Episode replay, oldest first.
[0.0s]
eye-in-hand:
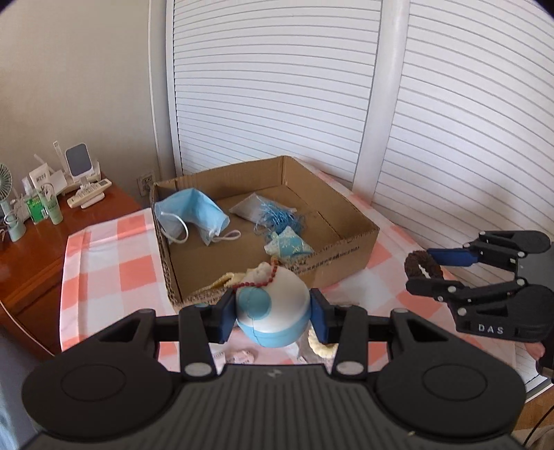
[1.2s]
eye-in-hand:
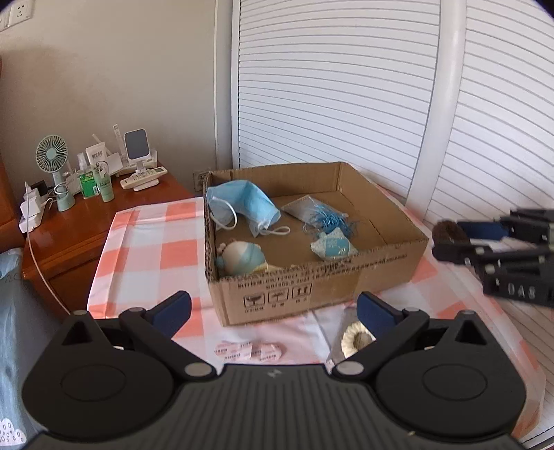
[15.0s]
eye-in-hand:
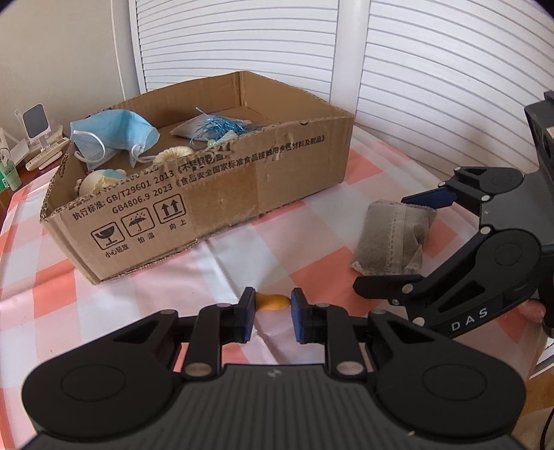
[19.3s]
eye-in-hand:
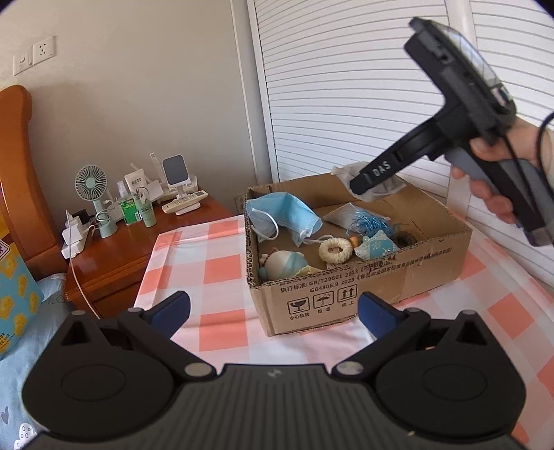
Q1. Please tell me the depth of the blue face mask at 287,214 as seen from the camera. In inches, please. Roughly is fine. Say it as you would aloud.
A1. Sixteen inches

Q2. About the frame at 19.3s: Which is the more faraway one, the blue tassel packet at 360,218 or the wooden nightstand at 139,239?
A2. The wooden nightstand

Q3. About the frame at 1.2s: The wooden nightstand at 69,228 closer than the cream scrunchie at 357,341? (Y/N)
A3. N

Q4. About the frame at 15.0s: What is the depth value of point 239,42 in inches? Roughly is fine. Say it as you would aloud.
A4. Eighteen inches

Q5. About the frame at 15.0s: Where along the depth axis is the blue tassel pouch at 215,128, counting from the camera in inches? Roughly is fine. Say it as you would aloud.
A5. Eleven inches

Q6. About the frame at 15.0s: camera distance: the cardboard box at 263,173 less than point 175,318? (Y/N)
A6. N

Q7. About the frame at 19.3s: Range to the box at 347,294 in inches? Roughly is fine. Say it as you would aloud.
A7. Nine inches

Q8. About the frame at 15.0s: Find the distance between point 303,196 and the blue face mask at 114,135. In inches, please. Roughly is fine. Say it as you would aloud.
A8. Ten inches

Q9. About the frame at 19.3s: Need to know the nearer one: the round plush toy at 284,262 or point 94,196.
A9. The round plush toy at 284,262

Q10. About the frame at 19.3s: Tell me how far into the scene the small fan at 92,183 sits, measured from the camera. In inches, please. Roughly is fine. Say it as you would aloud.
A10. Twenty-three inches

